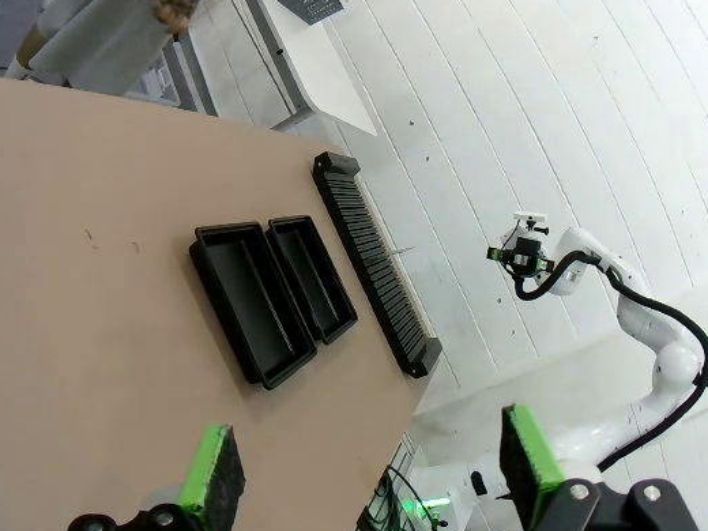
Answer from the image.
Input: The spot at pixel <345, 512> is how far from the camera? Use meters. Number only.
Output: 0.57
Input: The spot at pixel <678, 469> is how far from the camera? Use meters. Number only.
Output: 1.81
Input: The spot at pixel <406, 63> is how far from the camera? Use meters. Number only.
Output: 2.08
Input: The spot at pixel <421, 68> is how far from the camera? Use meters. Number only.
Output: 2.05
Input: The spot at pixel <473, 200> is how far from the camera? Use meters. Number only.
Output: 2.04
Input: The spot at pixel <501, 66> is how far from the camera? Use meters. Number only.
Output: 1.93
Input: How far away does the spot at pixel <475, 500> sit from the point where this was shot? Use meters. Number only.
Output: 1.01
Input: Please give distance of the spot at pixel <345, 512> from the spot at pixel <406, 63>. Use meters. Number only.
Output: 1.95
